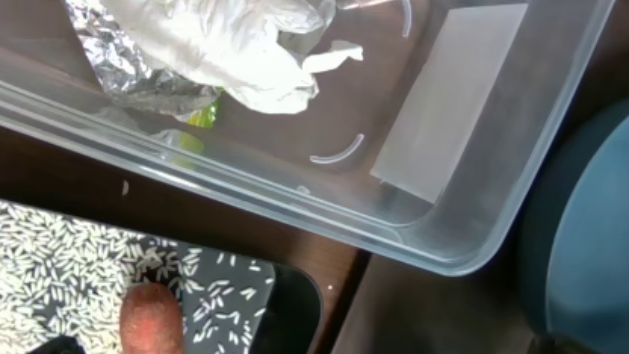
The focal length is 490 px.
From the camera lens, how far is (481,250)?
0.177 metres

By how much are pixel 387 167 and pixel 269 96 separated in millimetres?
80

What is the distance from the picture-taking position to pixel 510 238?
310 mm

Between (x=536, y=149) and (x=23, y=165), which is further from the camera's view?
(x=23, y=165)

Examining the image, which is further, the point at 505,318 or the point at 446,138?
the point at 505,318

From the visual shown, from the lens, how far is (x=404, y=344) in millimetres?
298

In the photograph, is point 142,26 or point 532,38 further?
point 532,38

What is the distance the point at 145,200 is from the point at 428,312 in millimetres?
180

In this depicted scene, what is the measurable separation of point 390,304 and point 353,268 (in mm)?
35

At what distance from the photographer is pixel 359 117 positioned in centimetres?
25.7

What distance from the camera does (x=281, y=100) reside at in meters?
0.195

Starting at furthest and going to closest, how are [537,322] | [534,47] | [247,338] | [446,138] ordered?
1. [537,322]
2. [247,338]
3. [446,138]
4. [534,47]

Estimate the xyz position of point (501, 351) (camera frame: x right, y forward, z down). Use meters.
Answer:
(0.126, 0.330, 0.118)

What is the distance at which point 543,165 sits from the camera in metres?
0.301

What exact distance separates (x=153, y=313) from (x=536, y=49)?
18.9 cm

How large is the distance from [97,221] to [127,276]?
1.17 inches

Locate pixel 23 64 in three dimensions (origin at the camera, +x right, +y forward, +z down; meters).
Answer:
(-0.115, 0.192, -0.045)

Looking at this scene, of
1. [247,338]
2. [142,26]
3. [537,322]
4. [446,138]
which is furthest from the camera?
[537,322]

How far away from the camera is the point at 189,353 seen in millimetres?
246

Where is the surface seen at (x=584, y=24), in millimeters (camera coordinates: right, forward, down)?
(95, 175, -53)

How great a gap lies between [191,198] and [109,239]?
0.134ft

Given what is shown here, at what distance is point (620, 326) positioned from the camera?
1.155 ft

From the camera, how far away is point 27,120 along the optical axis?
0.117 m
